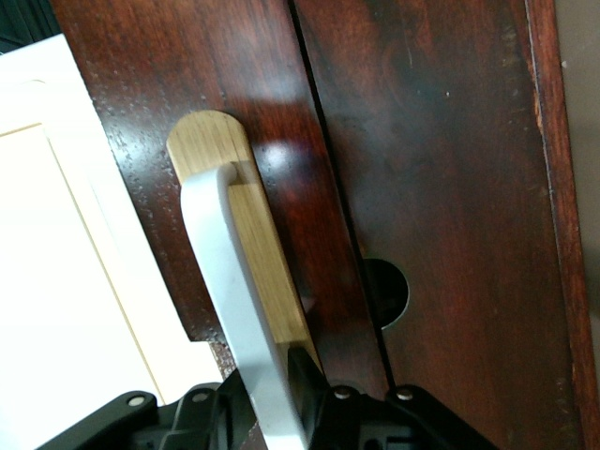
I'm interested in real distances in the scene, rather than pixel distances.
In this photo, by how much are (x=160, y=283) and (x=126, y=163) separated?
0.271 ft

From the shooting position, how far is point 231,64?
0.126m

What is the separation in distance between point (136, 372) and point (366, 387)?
0.138 meters

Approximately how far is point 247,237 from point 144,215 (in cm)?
4.3

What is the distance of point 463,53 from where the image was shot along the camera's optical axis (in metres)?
0.164

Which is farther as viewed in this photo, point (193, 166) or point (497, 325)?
point (497, 325)

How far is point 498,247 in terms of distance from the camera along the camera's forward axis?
0.613 ft

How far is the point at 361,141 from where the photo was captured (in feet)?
0.577

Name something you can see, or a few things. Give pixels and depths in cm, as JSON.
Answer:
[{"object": "rounded pale strip", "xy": [258, 252], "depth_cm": 14.0}]

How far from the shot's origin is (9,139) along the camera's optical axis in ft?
0.599

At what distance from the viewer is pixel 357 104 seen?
171 mm

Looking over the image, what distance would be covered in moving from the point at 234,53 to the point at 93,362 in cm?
19.4

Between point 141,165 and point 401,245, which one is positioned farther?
point 401,245

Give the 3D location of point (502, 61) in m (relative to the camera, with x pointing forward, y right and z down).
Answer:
(0.165, 0.091, -0.077)

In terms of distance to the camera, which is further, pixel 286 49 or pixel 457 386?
pixel 457 386

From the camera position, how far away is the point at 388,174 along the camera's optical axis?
0.588 feet

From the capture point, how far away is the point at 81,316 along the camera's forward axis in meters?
0.207

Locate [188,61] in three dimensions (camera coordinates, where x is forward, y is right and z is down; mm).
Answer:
(126, -40, -59)
